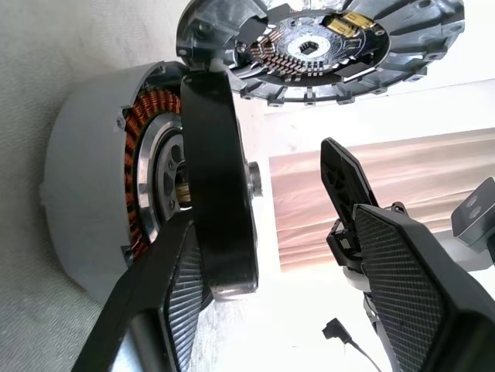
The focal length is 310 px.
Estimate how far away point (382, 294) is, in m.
0.084
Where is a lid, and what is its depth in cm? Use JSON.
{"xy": [325, 46], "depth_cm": 10.7}
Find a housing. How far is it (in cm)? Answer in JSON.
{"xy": [89, 204], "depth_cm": 7.9}
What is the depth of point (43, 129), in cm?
9.0
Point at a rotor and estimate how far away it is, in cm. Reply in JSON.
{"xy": [220, 194], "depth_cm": 7.9}
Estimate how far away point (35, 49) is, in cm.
8.9
